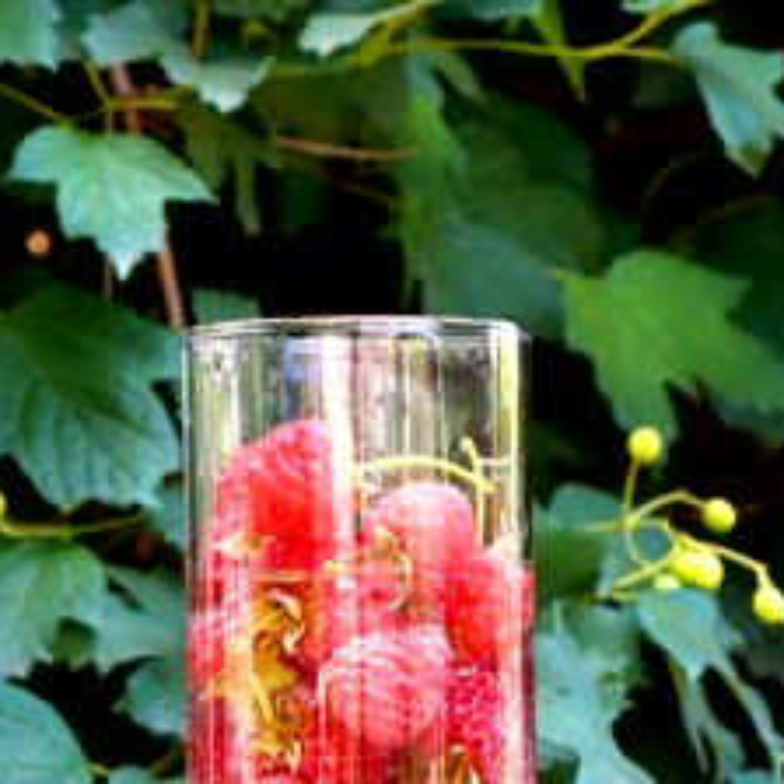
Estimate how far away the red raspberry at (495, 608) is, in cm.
79.4
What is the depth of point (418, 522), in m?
0.787
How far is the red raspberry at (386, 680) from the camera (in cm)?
77.8
